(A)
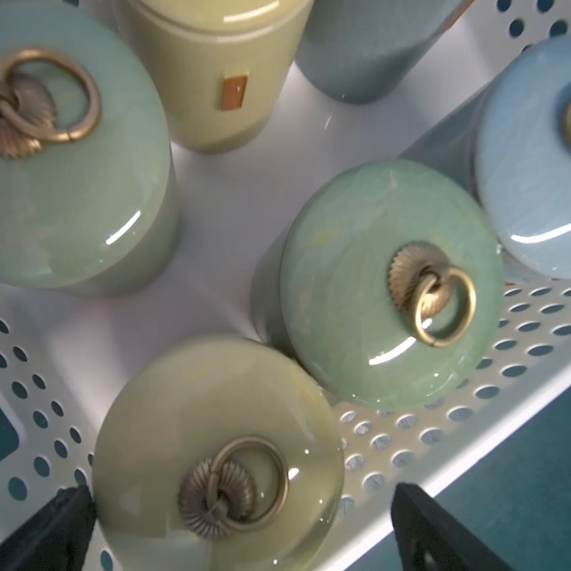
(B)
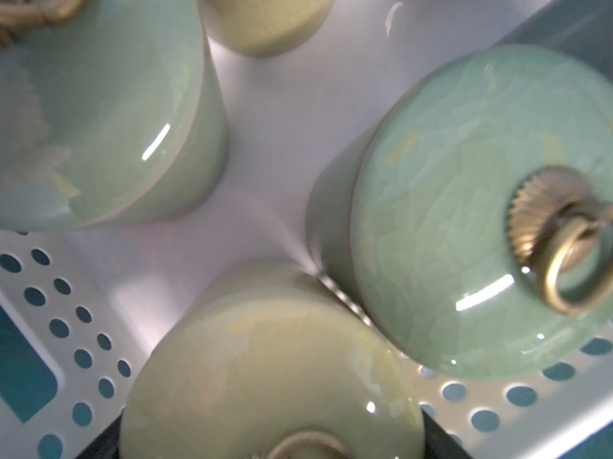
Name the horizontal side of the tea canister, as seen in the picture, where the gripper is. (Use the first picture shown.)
right
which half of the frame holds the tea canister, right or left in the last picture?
right
